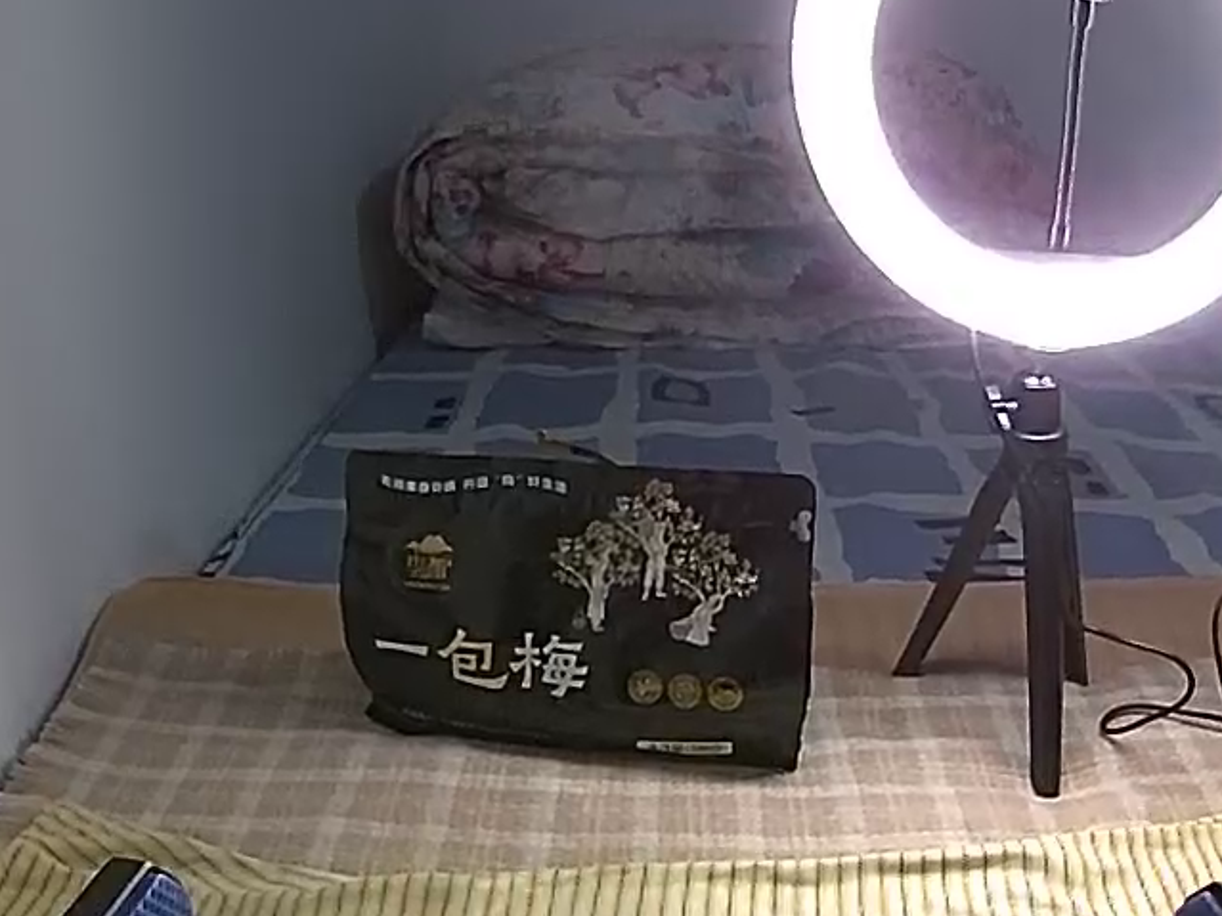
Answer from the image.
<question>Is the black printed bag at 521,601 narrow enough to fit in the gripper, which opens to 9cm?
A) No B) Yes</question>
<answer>A</answer>
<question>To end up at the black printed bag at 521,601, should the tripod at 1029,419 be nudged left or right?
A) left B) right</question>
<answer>A</answer>
